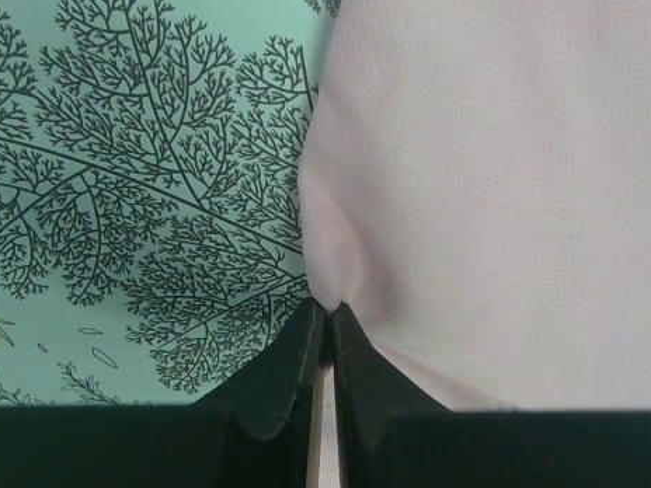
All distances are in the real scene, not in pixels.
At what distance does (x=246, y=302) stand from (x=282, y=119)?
0.166ft

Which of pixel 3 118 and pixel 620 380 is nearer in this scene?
pixel 3 118

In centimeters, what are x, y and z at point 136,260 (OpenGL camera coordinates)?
(-4.7, -0.4, -13.8)

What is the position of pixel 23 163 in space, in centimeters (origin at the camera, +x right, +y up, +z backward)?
(-6.8, 1.8, -12.3)

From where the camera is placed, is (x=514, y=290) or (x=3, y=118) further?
(x=514, y=290)

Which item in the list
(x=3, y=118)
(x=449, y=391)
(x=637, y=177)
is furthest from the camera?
(x=449, y=391)

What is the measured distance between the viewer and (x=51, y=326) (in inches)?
5.72

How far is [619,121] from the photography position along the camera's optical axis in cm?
13.1

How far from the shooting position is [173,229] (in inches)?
5.31

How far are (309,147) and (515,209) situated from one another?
55 mm

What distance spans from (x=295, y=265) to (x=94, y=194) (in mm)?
51

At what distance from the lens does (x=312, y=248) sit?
0.14 m

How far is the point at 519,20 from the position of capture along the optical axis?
0.383ft

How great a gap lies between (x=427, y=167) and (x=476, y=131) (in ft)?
0.05

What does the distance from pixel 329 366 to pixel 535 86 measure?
0.08 m

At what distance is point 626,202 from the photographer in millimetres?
142

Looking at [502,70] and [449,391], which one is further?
[449,391]

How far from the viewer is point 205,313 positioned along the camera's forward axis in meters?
0.15

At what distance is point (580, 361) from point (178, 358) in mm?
119

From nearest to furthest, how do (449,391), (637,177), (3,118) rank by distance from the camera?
(3,118) < (637,177) < (449,391)

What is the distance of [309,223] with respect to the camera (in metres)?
0.14

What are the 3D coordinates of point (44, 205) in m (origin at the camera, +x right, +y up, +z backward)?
(-0.066, 0.009, -0.129)

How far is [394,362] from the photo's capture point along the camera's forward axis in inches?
6.21
